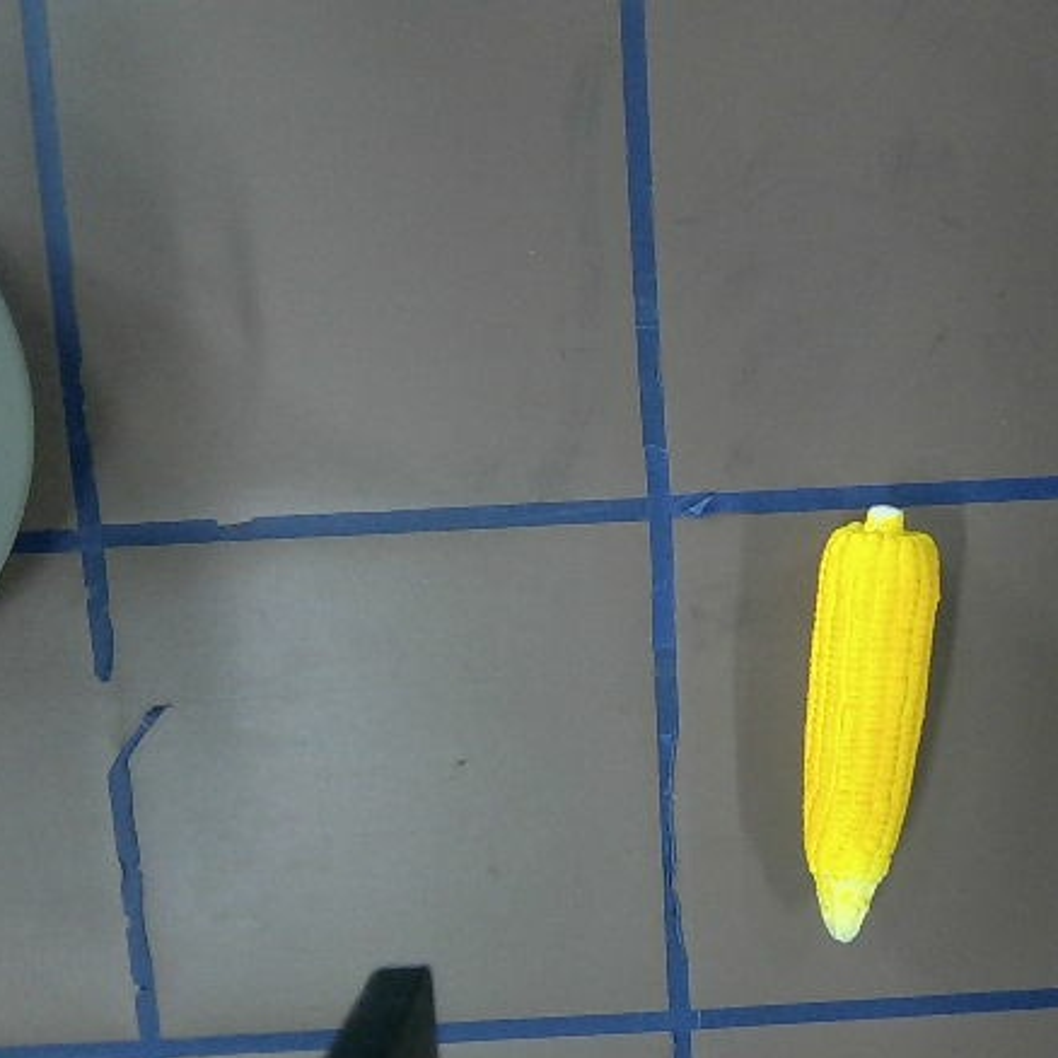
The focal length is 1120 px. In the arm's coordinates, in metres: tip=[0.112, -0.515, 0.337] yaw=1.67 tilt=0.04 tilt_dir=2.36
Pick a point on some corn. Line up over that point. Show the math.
Corn: pixel (875, 728)
Going straight down, the gripper lands at: (695, 655)
Error right in the picture ≈ 0.072 m
Error up in the picture ≈ -0.026 m
Picture right, in the arm's axes = (cos(yaw), sin(yaw)) = (cos(1.67), sin(1.67)) = (-0.099, 0.995)
Picture up, in the arm's axes = (-sin(yaw), cos(yaw)) = (-0.995, -0.099)
Move = error right · picture right + error up · picture up = 0.072 · (-0.099, 0.995) + (-0.026) · (-0.995, -0.099) = (0.019, 0.074) m
Target = tip + move = (0.112, -0.515) + (0.019, 0.074) = (0.131, -0.441) m
Length of the move = √(0.019² + 0.074²) = 0.076 m
Lined up before moving (within 0.02 m)? 0.076 ≥ 0.02, so no
